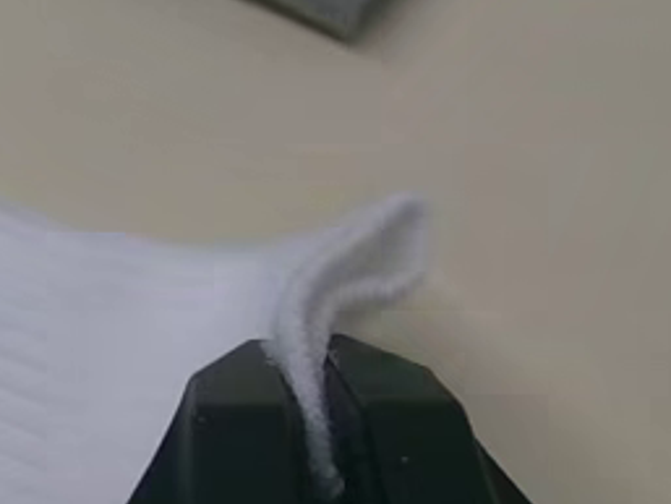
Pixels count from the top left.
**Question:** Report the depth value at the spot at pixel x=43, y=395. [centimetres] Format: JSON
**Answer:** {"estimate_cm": 11.9}

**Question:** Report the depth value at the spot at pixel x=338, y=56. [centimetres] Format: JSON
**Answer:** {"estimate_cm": 17.9}

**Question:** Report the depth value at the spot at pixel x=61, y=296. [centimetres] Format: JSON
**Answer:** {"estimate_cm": 12.6}

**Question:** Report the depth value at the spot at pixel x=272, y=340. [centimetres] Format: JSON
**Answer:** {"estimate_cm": 9.4}

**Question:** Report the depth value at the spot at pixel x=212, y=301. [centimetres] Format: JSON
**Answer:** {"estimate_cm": 11.6}

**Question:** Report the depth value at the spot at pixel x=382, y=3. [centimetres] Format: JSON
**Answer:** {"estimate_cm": 18.7}

